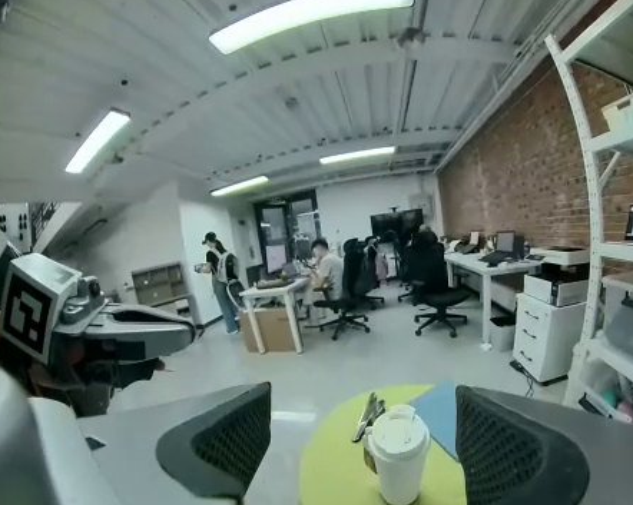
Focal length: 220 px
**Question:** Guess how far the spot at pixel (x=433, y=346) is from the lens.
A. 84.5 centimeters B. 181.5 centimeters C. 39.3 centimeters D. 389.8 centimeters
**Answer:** B

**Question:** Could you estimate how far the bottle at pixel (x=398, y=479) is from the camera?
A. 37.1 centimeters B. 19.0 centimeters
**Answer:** B

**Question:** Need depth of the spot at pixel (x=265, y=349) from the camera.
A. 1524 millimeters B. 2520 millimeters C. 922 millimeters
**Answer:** B

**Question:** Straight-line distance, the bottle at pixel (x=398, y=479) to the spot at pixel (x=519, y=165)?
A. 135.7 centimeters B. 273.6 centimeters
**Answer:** B

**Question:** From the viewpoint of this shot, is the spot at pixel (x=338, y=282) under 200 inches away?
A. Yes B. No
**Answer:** A

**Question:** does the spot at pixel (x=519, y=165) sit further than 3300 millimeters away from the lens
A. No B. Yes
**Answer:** A

